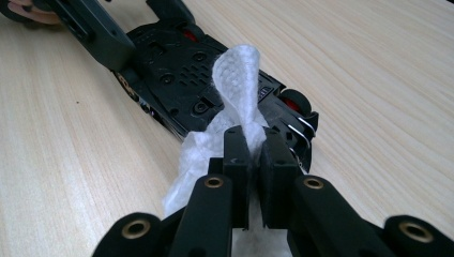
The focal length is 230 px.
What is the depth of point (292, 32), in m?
0.238
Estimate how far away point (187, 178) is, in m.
0.096
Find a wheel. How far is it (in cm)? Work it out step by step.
Pixel: (292, 97)
Edges: (285, 91), (310, 113)
Size in pixels = √((310 - 285)² + (113 - 91)²) = 33 px
True size ≈ 1.8 cm
Depth = focal length · true size / size in pixels = 230 · 1.8 / 33 = 12.5 cm
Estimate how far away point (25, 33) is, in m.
0.207
